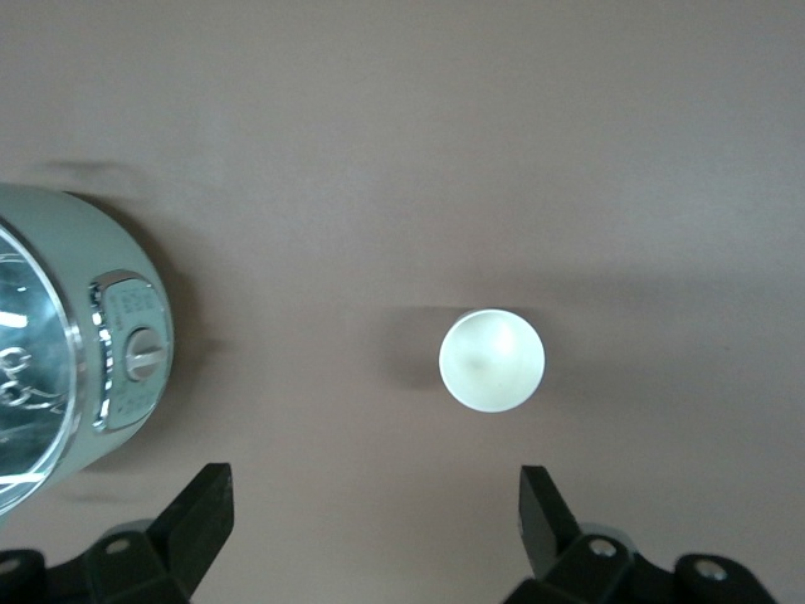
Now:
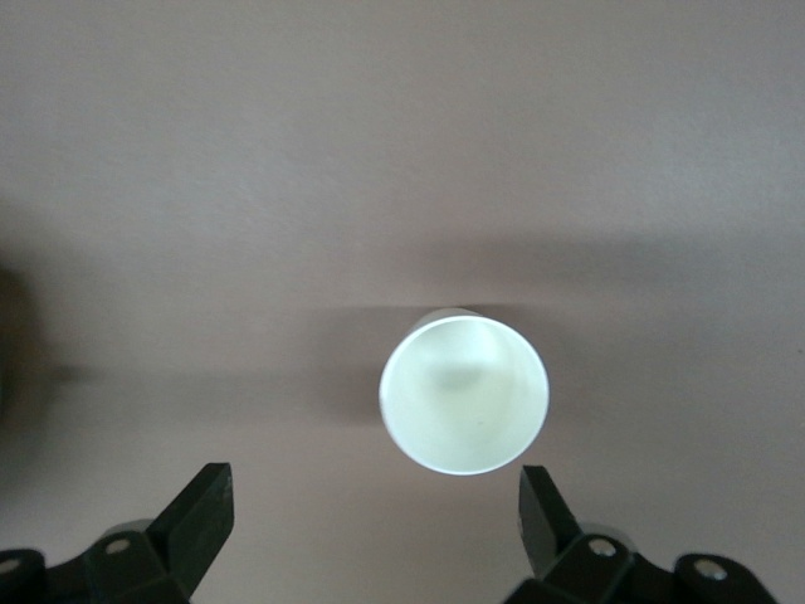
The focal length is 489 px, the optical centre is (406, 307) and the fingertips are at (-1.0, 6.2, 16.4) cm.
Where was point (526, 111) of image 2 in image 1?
[538, 178]
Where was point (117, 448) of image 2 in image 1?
[244, 401]
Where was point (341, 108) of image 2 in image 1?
[412, 173]
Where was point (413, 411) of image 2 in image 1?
[456, 376]
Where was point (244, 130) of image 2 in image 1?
[347, 185]
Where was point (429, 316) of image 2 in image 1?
[467, 313]
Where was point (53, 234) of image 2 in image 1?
[212, 249]
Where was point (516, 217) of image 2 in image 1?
[529, 248]
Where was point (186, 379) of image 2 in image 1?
[296, 352]
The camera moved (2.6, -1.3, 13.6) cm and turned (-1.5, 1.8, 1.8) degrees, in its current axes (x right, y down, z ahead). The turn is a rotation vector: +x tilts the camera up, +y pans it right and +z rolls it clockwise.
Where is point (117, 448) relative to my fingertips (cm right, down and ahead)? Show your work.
Match in image 1: (244, 401)
Lens distortion: small
Without the rotation = (244, 401) rotated by (1.5, -1.8, -1.8) degrees = (230, 394)
Parallax in x = 230 - 117 = 113 px
Pixels from centre = 230 - 406 = -176 px
Depth = (focal length * move right - pixels from centre * move ahead) / parallax = (489 * 2.6 - (-176) * 13.6) / 113 = (1271.4 - (-2393.6)) / 113 = 3665 / 113 = 32.4 cm
Right of the camera ~ -19.4 cm
Down from the camera ~ 9.5 cm
From the fingertips = (right, down, depth) - fingertips = (-19.4, 9.5, 32.4) - (-1.0, 6.2, 16.4) = (-18.4, 3.3, 16.0) cm
Between the fingers? no
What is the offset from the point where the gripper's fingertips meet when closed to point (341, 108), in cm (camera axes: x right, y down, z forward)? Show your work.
Match in image 1: (412, 173)
Lens distortion: small
Without the rotation = (412, 173) rotated by (1.5, -1.8, -1.8) degrees = (392, 159)
Parallax in x = 392 - 341 = 51 px
Pixels from centre = 392 - 406 = -14 px
Depth = (focal length * move right - pixels from centre * move ahead) / parallax = (489 * 2.6 - (-14) * 13.6) / 51 = (1271.4 - (-190.4)) / 51 = 1461.8 / 51 = 28.7 cm
Right of the camera = (x - centre x) * depth / focal length = (341 - 406) * 28.7 / 489 = -3.8 cm
Down from the camera = (y - centre y) * depth / focal length = (108 - 307) * 28.7 / 489 = -11.7 cm
From the fingertips = (right, down, depth) - fingertips = (-3.8, -11.7, 28.7) - (-1.0, 6.2, 16.4) = (-2.8, -17.9, 12.3) cm
Between the fingers? no
